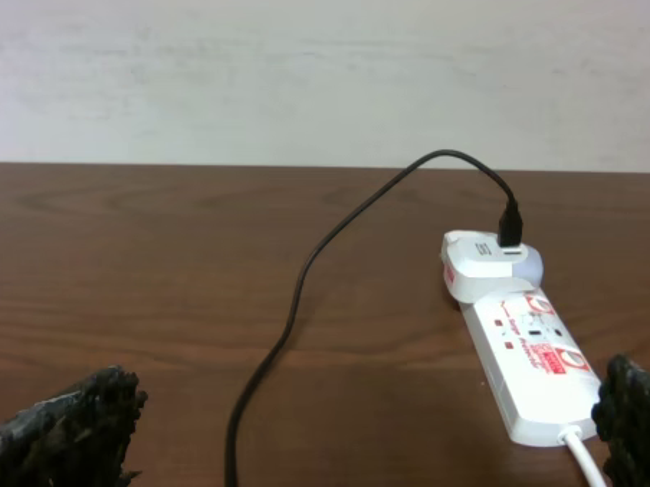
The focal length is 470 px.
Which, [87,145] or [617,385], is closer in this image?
[617,385]

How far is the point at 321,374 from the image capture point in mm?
313

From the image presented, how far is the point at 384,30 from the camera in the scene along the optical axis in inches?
20.71

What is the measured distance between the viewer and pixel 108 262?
429 millimetres

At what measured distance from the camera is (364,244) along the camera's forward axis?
445 mm

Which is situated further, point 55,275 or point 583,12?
point 583,12

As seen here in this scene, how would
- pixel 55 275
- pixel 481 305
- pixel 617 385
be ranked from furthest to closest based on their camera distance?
pixel 55 275, pixel 481 305, pixel 617 385

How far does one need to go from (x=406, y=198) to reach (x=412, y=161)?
0.106 meters

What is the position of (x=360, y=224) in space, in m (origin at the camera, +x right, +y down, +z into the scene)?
(0.037, -0.019, 0.477)

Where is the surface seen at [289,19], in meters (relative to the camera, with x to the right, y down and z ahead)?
(-0.039, -0.251, 0.521)

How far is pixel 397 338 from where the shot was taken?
1.109 feet

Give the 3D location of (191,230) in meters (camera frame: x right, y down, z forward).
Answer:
(-0.131, -0.013, 0.474)

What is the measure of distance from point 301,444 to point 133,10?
1.594ft

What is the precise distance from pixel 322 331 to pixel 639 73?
51.9 cm

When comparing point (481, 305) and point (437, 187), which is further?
point (437, 187)

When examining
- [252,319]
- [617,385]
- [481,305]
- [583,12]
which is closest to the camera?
[617,385]

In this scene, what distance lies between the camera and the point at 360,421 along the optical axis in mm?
280

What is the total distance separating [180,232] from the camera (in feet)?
1.546

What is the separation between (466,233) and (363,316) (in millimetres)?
103

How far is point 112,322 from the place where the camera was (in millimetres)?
360

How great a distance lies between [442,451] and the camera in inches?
10.27

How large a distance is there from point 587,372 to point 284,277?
0.783ft

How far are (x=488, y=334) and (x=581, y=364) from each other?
0.060m
